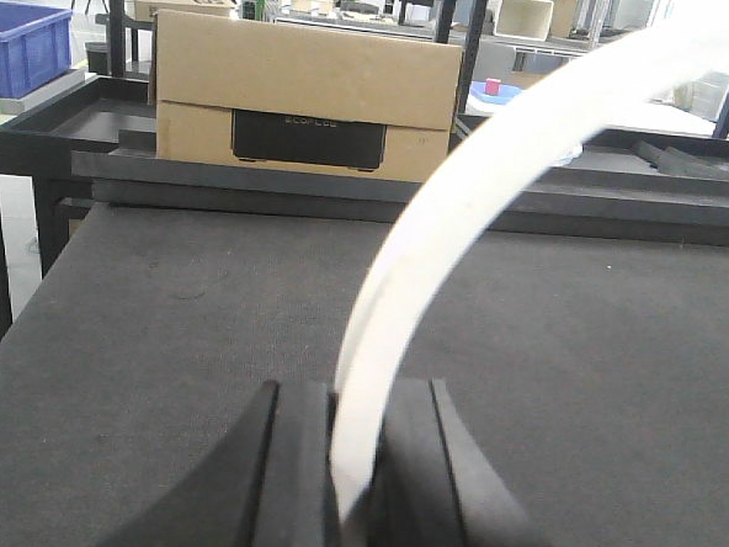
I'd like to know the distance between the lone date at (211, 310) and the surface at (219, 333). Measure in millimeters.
I can't tell, because I don't see any lone date.
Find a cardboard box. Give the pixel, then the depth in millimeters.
(308, 79), 898 mm
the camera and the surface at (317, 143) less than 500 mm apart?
No.
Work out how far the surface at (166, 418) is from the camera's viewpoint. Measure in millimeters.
From the lens, the surface at (166, 418) is about 543 mm away.
